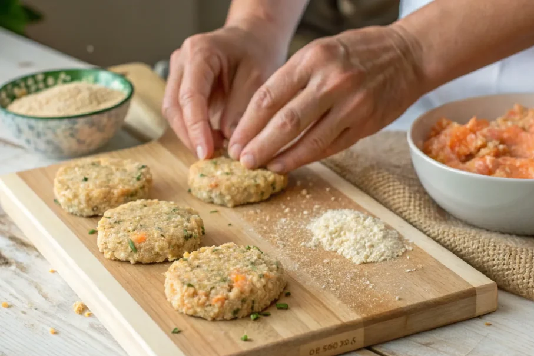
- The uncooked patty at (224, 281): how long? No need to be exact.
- 3 in
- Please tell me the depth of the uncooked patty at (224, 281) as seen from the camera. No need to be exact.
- 26 in
